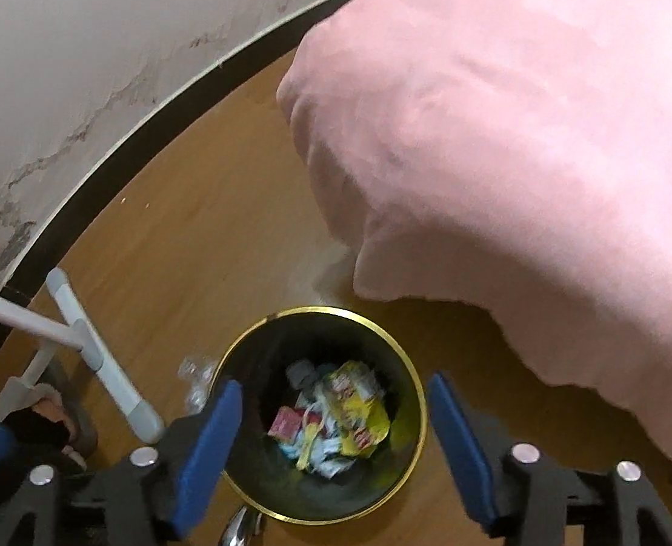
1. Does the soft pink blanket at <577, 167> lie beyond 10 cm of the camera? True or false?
True
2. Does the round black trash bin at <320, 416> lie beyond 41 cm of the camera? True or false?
True
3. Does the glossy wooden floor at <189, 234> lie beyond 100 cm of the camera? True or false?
False
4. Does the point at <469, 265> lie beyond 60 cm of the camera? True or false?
False
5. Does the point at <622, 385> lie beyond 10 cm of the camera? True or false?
True
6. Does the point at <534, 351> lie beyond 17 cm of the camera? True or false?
True
